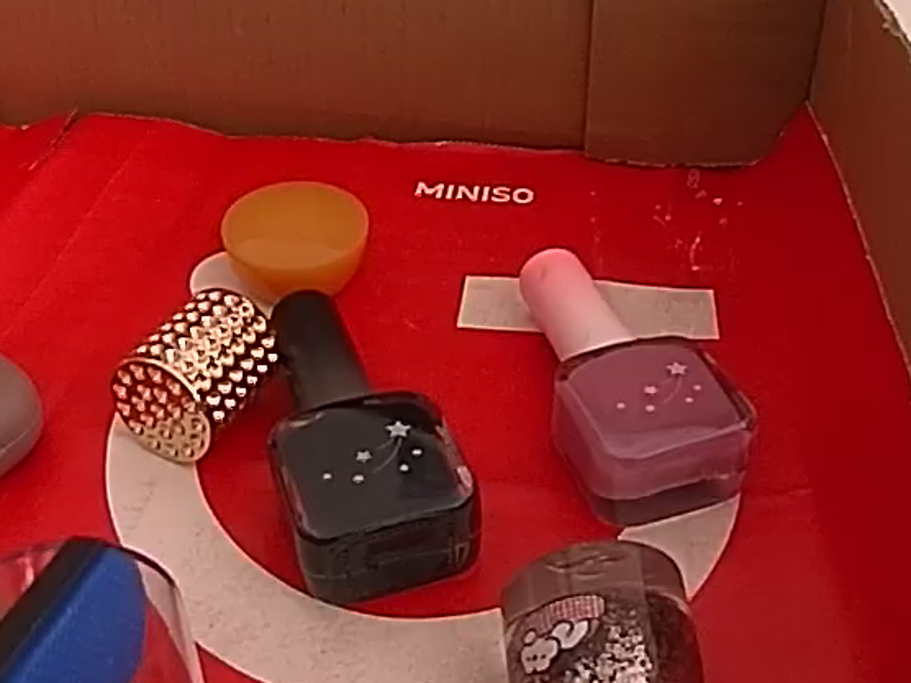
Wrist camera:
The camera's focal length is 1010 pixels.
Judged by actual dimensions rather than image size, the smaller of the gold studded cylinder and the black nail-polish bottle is the gold studded cylinder.
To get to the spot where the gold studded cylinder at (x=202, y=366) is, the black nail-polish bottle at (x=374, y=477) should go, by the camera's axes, 0.039 m to the left, 0.017 m up and 0.019 m forward.
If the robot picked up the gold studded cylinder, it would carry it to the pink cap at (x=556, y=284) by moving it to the right in the frame.
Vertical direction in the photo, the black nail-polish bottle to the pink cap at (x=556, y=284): up.
